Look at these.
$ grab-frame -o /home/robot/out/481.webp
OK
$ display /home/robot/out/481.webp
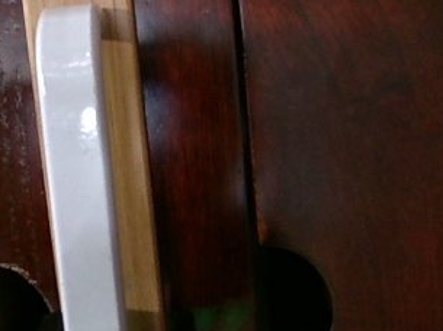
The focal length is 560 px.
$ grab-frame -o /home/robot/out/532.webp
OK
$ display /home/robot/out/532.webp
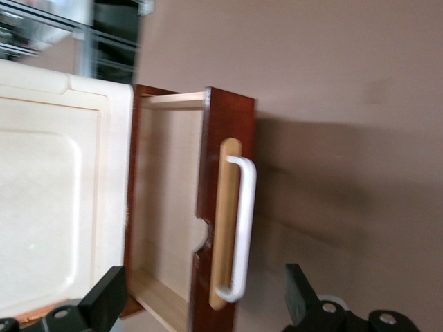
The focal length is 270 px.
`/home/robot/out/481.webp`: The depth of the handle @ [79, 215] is 123 mm.
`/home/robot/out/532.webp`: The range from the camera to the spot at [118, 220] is 384 mm.
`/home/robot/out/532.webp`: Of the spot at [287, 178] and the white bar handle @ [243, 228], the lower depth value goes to the white bar handle @ [243, 228].
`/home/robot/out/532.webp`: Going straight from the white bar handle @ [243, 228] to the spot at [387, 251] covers 191 mm.
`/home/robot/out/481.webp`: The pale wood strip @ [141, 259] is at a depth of 145 mm.
